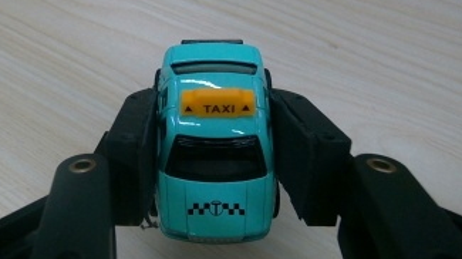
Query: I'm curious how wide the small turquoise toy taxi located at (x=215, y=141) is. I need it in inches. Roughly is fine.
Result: 1 in
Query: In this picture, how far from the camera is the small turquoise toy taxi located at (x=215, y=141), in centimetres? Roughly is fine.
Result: 8 cm
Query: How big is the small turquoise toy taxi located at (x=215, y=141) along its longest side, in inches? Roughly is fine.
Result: 2 in
